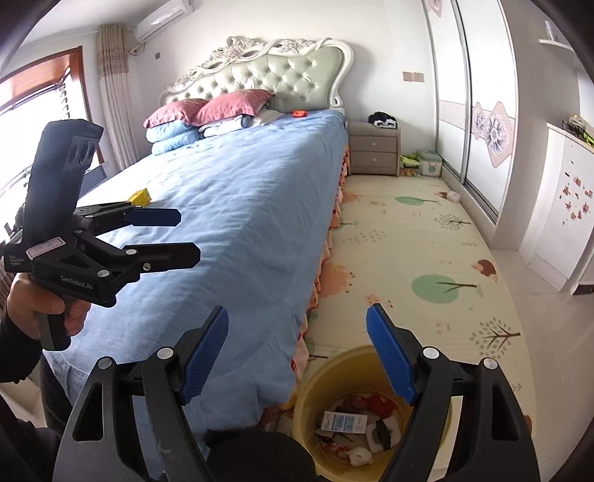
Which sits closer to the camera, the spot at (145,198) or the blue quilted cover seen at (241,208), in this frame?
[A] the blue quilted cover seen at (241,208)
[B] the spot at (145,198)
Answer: A
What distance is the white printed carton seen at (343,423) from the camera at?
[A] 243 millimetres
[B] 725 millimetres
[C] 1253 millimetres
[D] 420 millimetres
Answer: D
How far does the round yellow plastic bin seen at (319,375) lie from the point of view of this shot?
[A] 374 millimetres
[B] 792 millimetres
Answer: A
